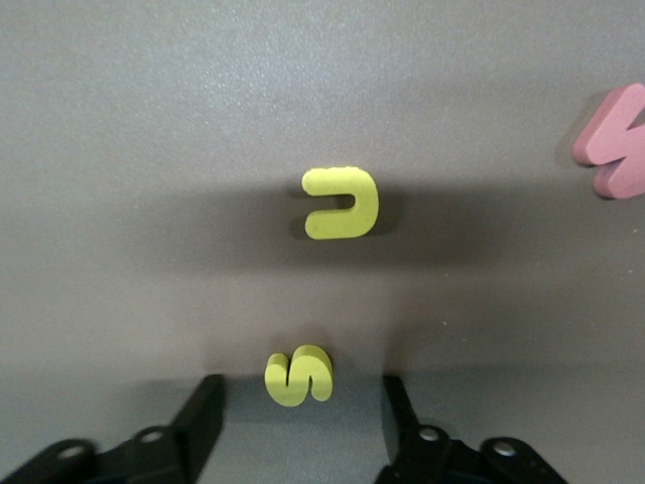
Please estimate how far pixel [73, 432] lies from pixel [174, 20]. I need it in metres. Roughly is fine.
0.16 m
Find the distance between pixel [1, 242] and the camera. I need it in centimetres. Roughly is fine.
14 cm
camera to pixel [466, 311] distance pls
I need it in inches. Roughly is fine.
6 in
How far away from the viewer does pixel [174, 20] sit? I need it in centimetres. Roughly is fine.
12 cm
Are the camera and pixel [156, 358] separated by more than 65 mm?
yes
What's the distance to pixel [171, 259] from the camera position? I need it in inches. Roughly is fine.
5 in
